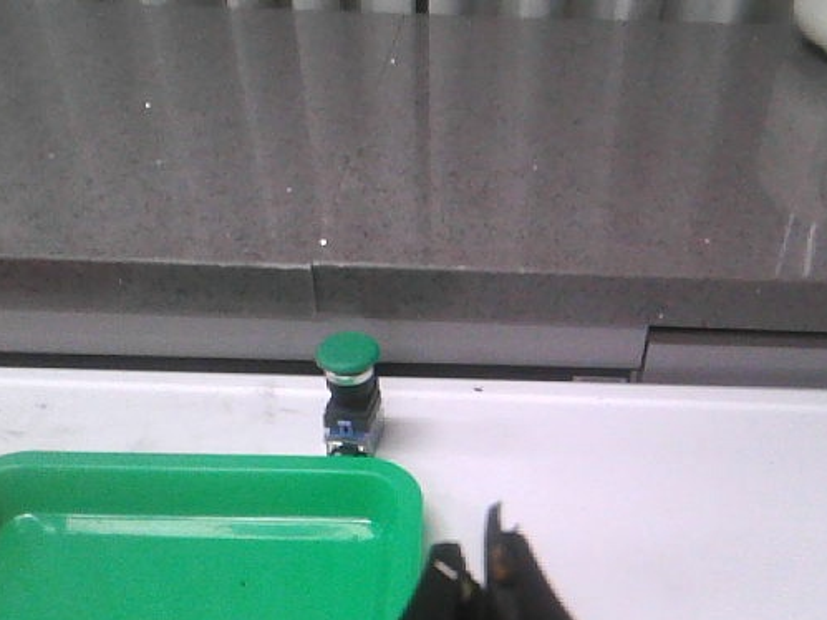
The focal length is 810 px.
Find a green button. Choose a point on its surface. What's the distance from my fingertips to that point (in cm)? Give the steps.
Where the fingertips would meet: pixel (486, 602), depth ≈ 11.7 cm
Green button: pixel (347, 352), depth ≈ 48.4 cm
Forward = object depth - fingertip depth = 48.4 - 11.7 = 36.7 cm
Right of the fingertips ≈ -7.3 cm
Down from the fingertips ≈ -4.8 cm
Straight-line distance = √(forward² + right² + down²) = √(36.7² + (-7.3)² + (-4.8)²) = 37.7 cm
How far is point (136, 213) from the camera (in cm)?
57.4
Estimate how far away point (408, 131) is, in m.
0.705
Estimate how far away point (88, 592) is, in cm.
43.1
